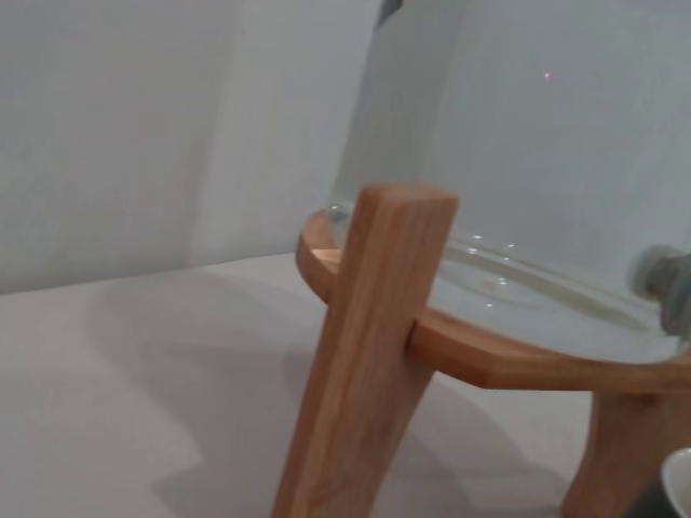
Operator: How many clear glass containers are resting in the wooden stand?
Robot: Just one.
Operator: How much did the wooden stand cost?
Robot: I can't tell what the stand cost from a photo.
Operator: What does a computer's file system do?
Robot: It organizes how data is stored, named and found on a storage device.
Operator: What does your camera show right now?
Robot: A clear glass container rests in a brown wooden stand with angled legs, on a pale surface in front of a plain light wall.
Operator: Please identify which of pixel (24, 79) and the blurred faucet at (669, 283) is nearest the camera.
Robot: the blurred faucet at (669, 283)
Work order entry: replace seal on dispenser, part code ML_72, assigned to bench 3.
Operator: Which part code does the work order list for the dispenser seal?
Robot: The work order lists part code ML_72.
